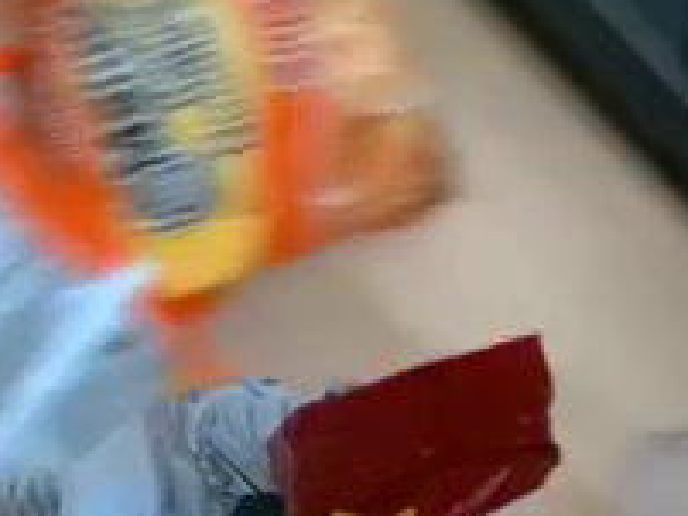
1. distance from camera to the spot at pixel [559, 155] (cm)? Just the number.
38.6
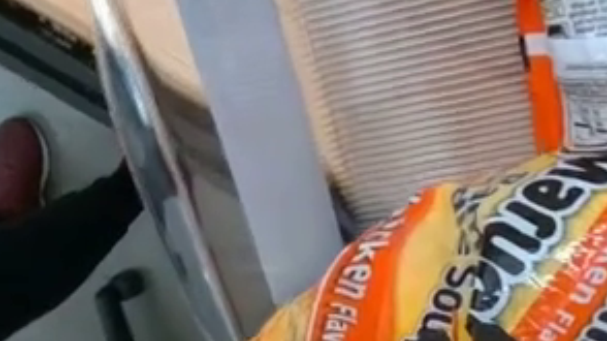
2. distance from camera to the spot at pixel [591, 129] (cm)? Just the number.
21.0
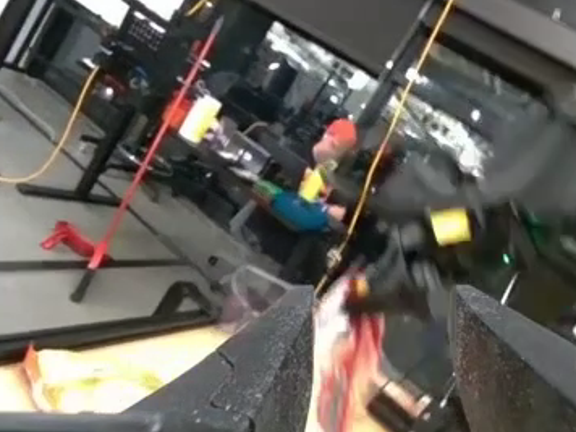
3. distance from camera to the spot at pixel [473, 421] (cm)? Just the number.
8.8
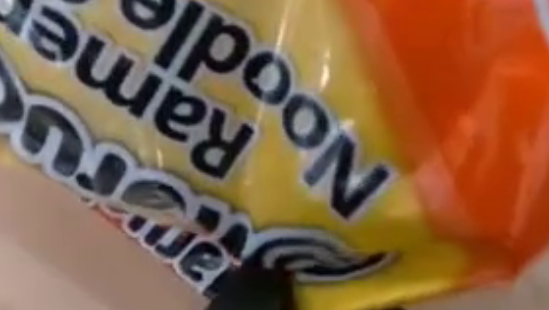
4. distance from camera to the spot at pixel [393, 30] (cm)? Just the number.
8.6
